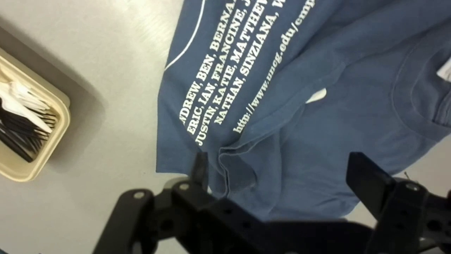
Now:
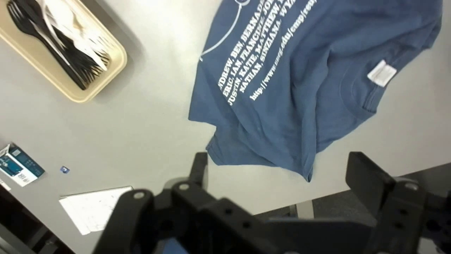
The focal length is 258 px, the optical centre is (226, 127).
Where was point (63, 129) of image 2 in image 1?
[27, 210]
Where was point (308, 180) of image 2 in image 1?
hidden
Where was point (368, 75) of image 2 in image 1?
[439, 73]
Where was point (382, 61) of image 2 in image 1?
out of view
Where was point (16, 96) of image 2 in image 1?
out of view
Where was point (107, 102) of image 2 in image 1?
[69, 170]
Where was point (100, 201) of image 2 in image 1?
out of view
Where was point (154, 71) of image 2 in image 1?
[117, 120]
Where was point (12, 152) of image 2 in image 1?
out of view
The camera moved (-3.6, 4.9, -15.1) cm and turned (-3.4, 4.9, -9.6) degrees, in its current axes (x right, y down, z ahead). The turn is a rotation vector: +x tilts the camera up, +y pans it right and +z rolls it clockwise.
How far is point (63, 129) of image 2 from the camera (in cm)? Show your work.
Same point in image 1: (27, 210)
Lens distortion: small
Corrected for the turn = (27, 210) rotated by (3.4, -4.9, 9.6) degrees = (-18, 161)
Shift in x = -18 − 63 = -81 px
Pixels from centre = -18 − 226 = -244 px
Depth = (focal length × move right − pixels from centre × move ahead) / shift = (258 × (-3.6) − (-244) × (-15.1)) / (-81) = (-928.8 − 3684.4) / (-81) = -4613.2 / (-81) = 57.0 cm
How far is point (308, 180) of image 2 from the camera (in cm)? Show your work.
Same point in image 1: hidden, so can't triangulate
Depth ≈ 54.1 cm
